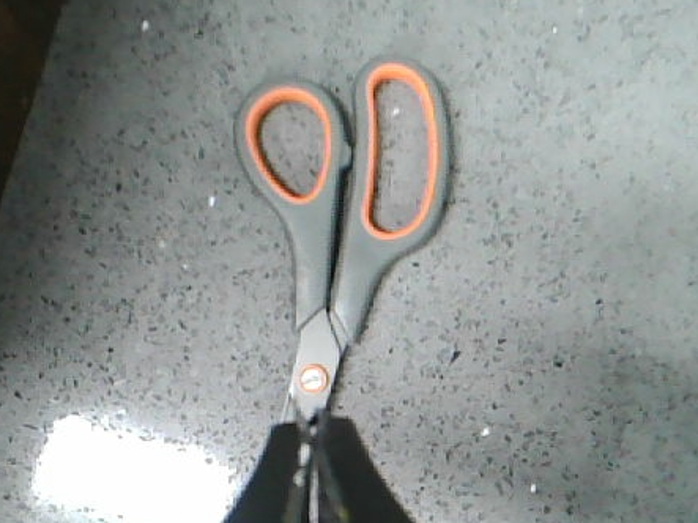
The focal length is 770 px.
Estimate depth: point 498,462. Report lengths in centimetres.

Estimated at 27.3 centimetres.

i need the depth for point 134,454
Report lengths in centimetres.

Approximately 27.3 centimetres.

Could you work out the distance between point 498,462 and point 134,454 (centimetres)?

The distance is about 12.9 centimetres.

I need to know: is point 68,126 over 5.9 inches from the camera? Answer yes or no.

Yes

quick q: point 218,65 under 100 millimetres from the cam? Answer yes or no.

No

